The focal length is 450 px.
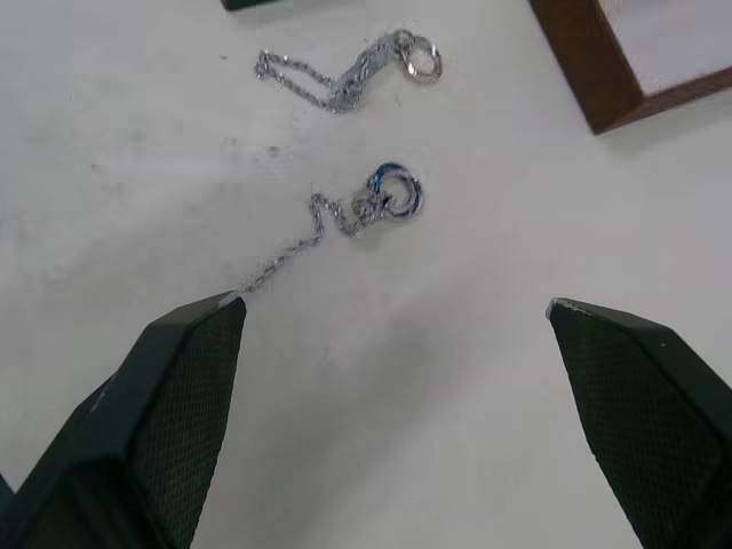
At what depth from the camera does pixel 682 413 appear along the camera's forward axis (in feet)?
0.206

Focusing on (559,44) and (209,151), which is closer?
(209,151)

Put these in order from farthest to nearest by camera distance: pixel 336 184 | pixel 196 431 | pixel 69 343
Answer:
pixel 336 184
pixel 69 343
pixel 196 431

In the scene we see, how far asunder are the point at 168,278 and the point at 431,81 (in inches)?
4.99

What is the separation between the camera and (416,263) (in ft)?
0.547

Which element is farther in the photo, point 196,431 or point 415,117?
point 415,117

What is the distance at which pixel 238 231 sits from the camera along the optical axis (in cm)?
15.5

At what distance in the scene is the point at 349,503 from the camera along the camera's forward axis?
0.467 ft

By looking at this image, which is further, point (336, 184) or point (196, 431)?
point (336, 184)

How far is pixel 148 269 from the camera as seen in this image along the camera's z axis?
5.74 inches

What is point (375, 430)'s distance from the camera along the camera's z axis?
153mm

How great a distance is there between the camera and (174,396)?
0.065 meters

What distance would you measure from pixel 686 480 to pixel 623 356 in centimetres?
2.0

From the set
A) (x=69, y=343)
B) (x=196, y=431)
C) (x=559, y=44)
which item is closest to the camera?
(x=196, y=431)

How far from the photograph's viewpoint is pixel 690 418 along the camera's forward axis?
0.202 feet

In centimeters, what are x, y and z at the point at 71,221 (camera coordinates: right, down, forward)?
(-9.4, -1.7, 14.3)

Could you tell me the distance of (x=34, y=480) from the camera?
0.174 feet

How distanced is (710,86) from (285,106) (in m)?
0.188

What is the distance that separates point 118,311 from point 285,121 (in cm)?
8.7

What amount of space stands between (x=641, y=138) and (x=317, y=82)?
14.9 centimetres

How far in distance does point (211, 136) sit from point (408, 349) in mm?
103

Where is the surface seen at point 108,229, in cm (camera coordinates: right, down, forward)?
(-8.4, -1.4, 14.5)

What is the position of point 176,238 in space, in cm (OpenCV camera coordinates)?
(-6.3, -1.2, 15.0)
